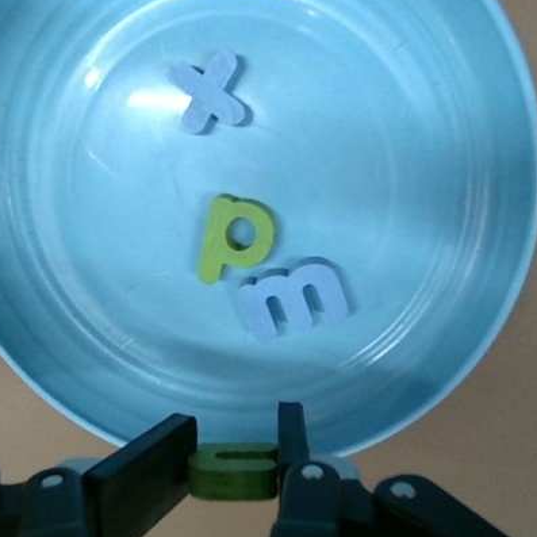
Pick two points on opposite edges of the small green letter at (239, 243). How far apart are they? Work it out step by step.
True size ≈ 2.4 cm
Endpoints: (204, 236), (270, 250)
Size in pixels = √((270 − 204)² + (250 − 236)²) = 67 px
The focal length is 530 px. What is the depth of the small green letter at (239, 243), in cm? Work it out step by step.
Distance from the camera = focal length × true size ÷ size in pixels = 530 × 2.4 ÷ 67 = 19.0 cm
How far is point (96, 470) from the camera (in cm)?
11.6
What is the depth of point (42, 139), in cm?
18.6
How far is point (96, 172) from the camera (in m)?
0.189
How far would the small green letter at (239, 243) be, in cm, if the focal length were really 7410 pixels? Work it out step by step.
Distance from the camera = focal length × true size ÷ size in pixels = 7410 × 2.4 ÷ 67 = 265.4 cm
